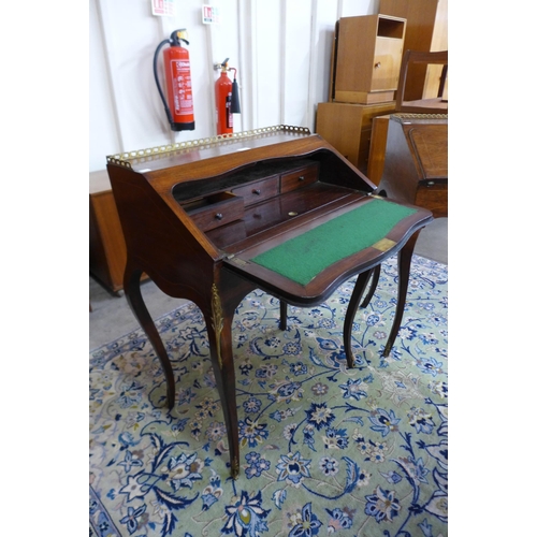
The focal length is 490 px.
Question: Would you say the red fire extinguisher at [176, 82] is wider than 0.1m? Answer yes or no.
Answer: yes

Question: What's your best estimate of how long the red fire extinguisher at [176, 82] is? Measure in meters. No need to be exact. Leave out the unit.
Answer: 0.5

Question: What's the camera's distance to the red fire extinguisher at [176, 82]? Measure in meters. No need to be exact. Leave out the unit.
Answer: 2.6

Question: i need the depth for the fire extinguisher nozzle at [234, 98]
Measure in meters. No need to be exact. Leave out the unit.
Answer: 2.9

